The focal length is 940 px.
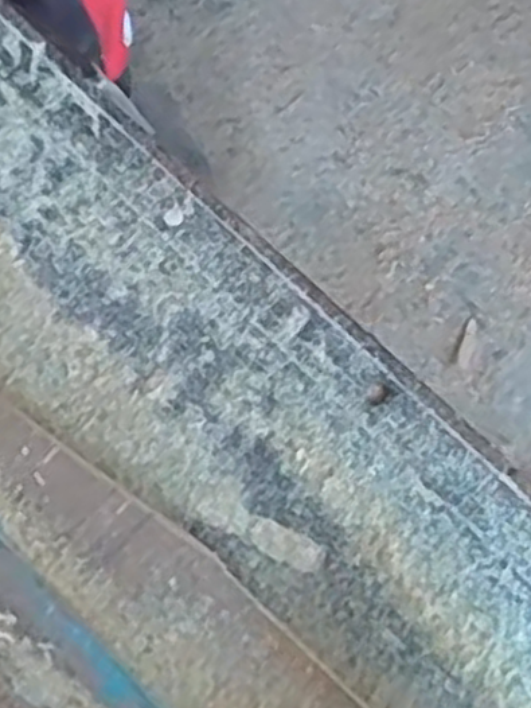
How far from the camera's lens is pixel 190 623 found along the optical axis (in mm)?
382

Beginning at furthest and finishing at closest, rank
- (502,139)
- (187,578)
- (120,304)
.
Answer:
(502,139), (120,304), (187,578)

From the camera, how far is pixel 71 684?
1.211 ft

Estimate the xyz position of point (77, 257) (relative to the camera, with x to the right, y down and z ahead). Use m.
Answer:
(-0.086, -0.045, 0.441)

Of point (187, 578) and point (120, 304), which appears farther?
point (120, 304)

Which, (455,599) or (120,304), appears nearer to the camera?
(455,599)

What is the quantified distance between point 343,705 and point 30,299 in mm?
215

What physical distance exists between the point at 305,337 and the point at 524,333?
0.52m

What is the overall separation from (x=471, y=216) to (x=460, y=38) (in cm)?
21.1

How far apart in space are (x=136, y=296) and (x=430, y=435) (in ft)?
0.47

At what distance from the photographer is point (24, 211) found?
17.66 inches

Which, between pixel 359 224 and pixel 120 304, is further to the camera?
pixel 359 224

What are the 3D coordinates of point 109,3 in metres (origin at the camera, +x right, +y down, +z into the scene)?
(-0.132, -0.292, 0.769)

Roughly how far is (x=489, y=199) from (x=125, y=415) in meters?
0.60

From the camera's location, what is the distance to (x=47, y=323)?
1.430ft

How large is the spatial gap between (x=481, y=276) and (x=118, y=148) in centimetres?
53.4

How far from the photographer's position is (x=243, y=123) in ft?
3.19

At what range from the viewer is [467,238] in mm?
914

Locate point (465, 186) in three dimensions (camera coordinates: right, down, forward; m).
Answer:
(0.202, -0.168, 0.926)

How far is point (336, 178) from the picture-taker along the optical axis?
941 mm

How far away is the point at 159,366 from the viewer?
42.7cm

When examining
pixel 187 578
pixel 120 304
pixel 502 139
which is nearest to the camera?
pixel 187 578

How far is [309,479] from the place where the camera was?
411mm
